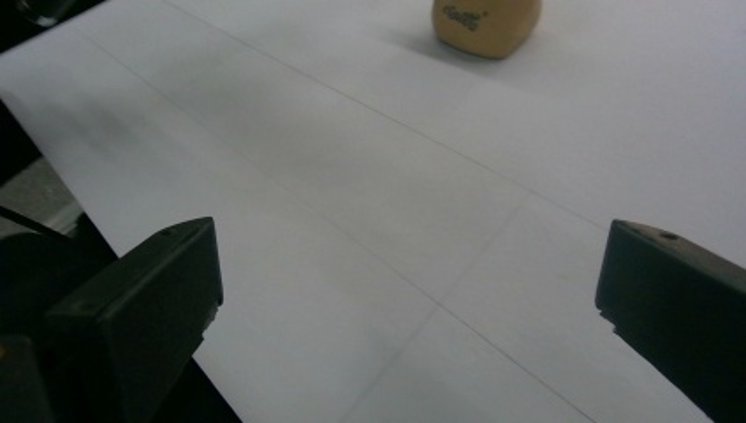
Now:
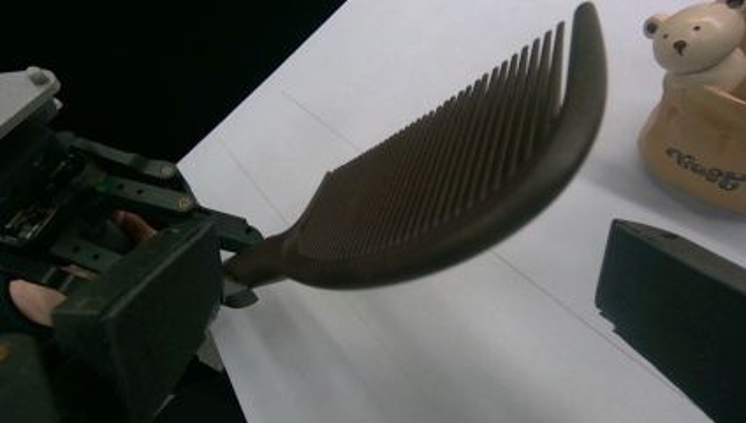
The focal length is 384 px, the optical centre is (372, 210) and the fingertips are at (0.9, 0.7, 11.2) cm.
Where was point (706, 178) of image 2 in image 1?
[463, 24]
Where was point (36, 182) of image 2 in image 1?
out of view
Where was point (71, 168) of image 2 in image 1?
out of view
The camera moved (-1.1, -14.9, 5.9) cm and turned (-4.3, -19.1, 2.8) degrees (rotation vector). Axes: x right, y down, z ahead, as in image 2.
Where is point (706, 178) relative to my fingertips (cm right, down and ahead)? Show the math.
Same point in image 1: (463, 24)
Lens distortion: small
With the camera's turn undone = (463, 24) rotated by (4.3, 19.1, -2.8) degrees = (612, -54)
Parallax in y = -54 − 178 = -232 px
Pixels from centre = -54 − 210 = -264 px
Depth = (focal length × move down − pixels from centre × move ahead) / parallax = (384 × (-14.9) − (-264) × 5.9) / (-232) = (-5721.6 − (-1557.6)) / (-232) = -4164 / (-232) = 17.9 cm
Right of the camera ≈ 15.8 cm
Down from the camera ≈ -1.5 cm
Offset = (right, down, depth) − fingertips = (15.8, -1.5, 17.9) − (0.9, 0.7, 11.2) = (14.9, -2.2, 6.7) cm
Would the fingertips close on that exact spot? no
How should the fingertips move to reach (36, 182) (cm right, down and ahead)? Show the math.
Same point in image 1: out of view, so can't triangulate
Depth by eye ≈ 17.3 cm
Right of the camera ≈ -15.3 cm
Down from the camera ≈ -1.3 cm
Offset = (right, down, depth) − fingertips = (-15.3, -1.3, 17.3) − (0.9, 0.7, 11.2) = (-16.2, -2.0, 6.1) cm
Would the fingertips close on that exact spot? no
